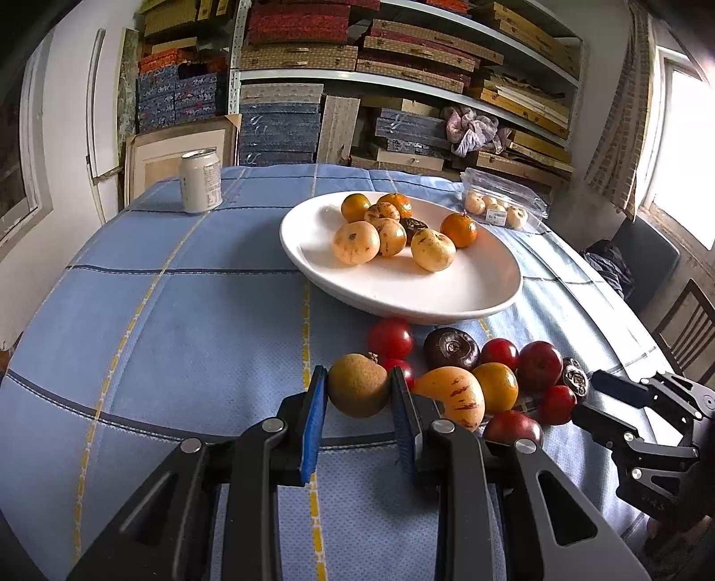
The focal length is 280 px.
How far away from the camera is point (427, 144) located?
1.176 metres

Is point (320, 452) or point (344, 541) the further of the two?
point (320, 452)

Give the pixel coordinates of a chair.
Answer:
(683,330)

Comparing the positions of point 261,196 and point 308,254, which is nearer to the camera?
point 308,254

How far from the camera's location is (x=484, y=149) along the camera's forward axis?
1.111 m

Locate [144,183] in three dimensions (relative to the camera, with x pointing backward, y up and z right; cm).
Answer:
(-94.4, 59.3, -105.4)

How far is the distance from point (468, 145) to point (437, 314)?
4.189ft

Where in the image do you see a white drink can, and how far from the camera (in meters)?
(201, 184), 0.311 meters

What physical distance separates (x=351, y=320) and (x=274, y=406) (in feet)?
0.309

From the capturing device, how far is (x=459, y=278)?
27.8 cm

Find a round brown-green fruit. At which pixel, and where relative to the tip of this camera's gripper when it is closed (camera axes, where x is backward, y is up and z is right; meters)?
(357, 385), offset (0.021, 0.002, 0.000)

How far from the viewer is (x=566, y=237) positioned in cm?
132.7

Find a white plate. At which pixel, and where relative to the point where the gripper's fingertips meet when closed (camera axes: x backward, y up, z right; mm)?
(402,308), offset (-49, 32, 29)

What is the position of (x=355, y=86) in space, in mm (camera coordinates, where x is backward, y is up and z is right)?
(-1045, 1074, -16)

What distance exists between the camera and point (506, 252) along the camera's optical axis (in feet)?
0.933

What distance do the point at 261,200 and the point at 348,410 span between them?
377mm

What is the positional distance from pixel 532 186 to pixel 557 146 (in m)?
0.379

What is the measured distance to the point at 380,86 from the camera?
1.046 metres

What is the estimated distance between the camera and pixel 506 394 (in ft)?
0.484

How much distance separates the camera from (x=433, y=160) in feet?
4.021

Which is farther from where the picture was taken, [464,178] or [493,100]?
[493,100]
